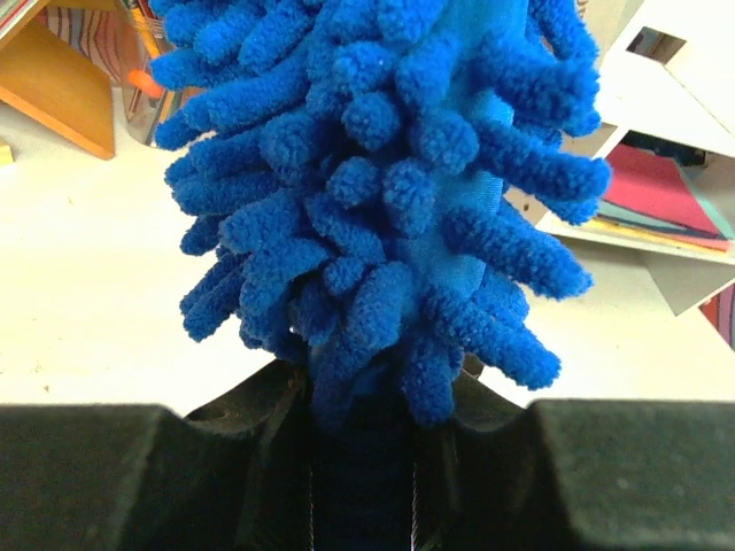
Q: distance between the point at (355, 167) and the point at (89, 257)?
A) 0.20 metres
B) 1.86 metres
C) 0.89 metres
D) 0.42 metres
D
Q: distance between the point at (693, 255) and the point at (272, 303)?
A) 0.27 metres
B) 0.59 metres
B
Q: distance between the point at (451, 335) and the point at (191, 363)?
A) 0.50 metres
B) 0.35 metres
B
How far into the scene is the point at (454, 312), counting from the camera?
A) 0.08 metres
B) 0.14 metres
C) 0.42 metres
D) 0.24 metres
A
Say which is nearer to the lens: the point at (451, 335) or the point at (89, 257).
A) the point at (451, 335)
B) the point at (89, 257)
A
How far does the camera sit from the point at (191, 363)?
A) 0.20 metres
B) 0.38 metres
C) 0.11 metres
B
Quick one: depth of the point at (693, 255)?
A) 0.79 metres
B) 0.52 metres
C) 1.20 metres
B
